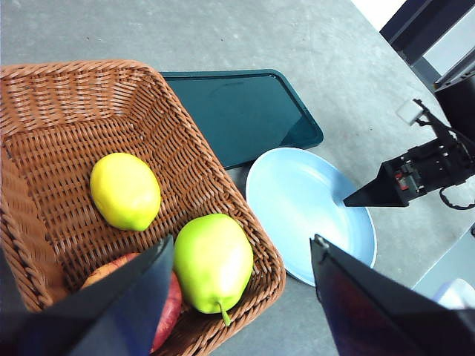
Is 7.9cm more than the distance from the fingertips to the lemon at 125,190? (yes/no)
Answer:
No
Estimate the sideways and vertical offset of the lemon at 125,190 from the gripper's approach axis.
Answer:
Left: 10.1cm, down: 3.9cm
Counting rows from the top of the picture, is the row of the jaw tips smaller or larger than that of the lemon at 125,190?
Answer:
Larger
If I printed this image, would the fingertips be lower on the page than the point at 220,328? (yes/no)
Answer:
No
